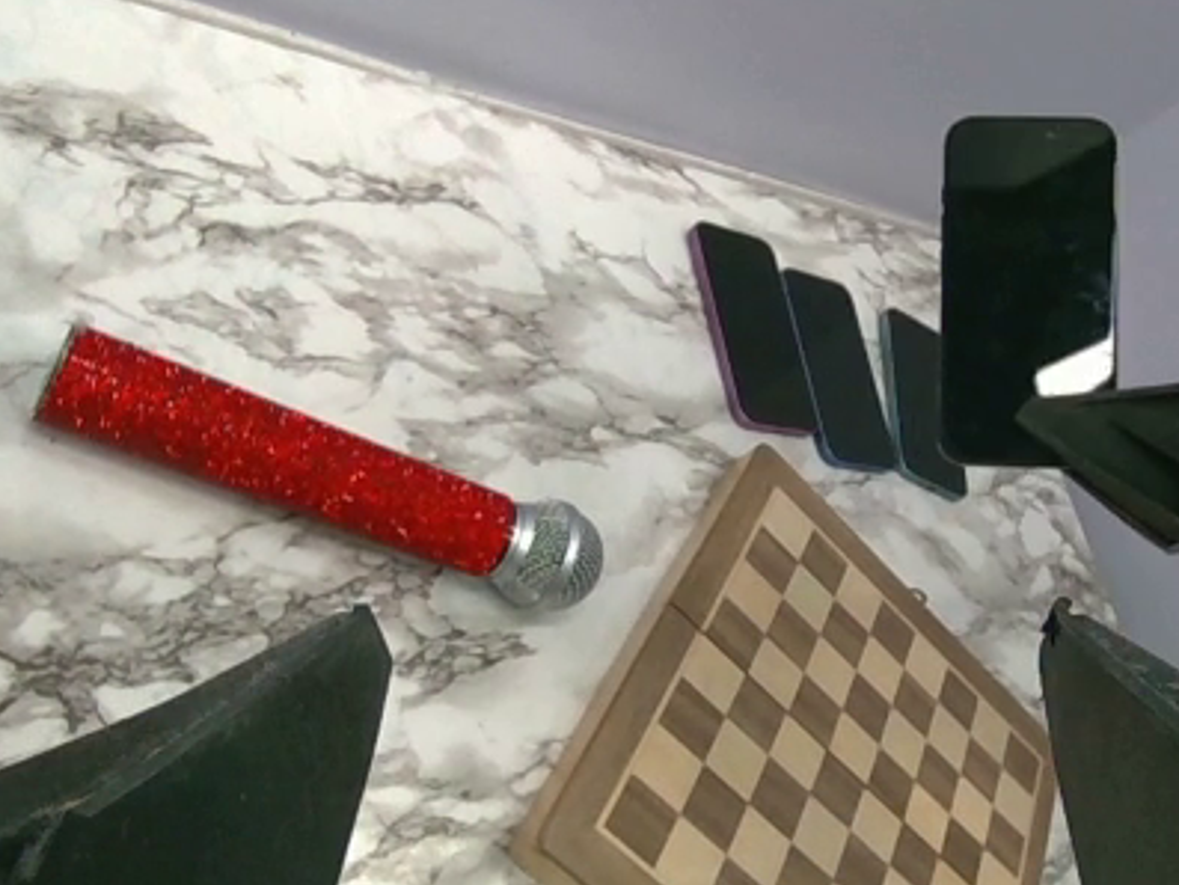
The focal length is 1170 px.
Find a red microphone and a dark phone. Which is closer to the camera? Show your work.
Red microphone: at (114, 393), depth: about 41.8 cm
Dark phone: at (853, 435), depth: about 77.4 cm
Comparison: 41.8 < 77.4
Closer: red microphone
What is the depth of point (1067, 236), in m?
0.467
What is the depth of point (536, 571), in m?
0.508
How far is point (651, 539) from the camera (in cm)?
61.7
